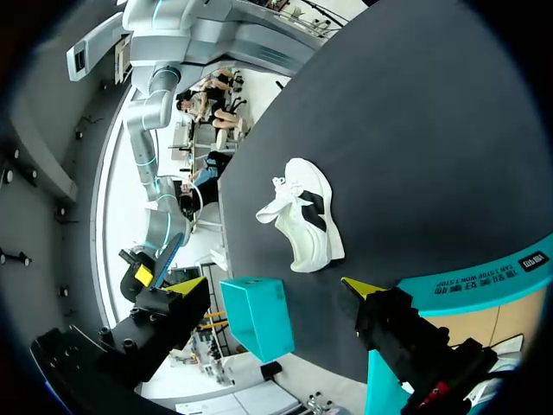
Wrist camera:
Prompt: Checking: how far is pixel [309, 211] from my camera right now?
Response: Its depth is about 39.0 cm.

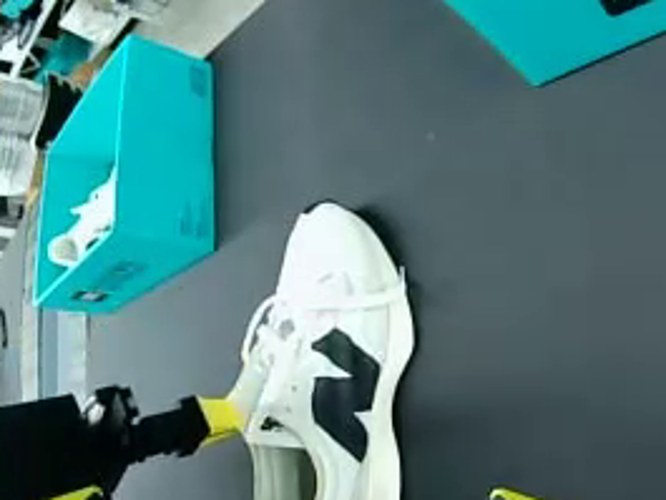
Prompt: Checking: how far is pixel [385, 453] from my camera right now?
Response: Its depth is about 38.8 cm.

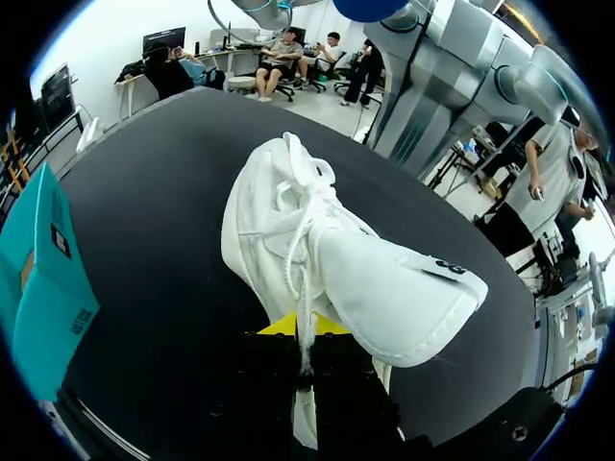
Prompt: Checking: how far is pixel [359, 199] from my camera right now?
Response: Its depth is about 37.6 cm.

